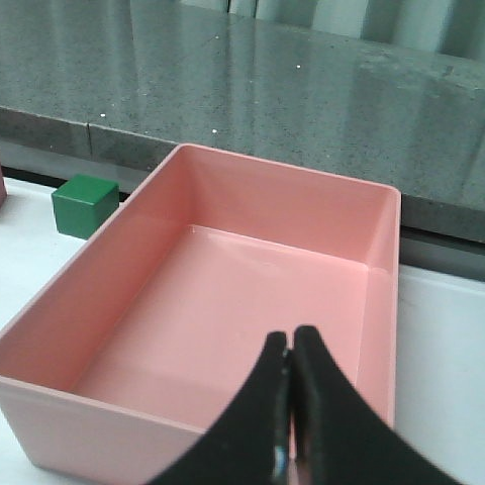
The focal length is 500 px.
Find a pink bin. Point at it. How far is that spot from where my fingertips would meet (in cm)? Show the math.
Where the fingertips would meet: pixel (301, 367), depth: about 11.7 cm
Pink bin: pixel (232, 248), depth: about 55.8 cm
Ahead = object depth - fingertip depth = 55.8 - 11.7 = 44.1 cm
Right of the fingertips: about -6.6 cm
Down from the fingertips: about -1.3 cm
Straight-line distance = sqrt(ahead^2 + right^2 + down^2) = sqrt(44.1^2 + (-6.6)^2 + (-1.3)^2) = 44.6 cm
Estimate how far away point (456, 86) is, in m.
0.878
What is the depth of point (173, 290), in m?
0.488
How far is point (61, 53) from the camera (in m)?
0.726
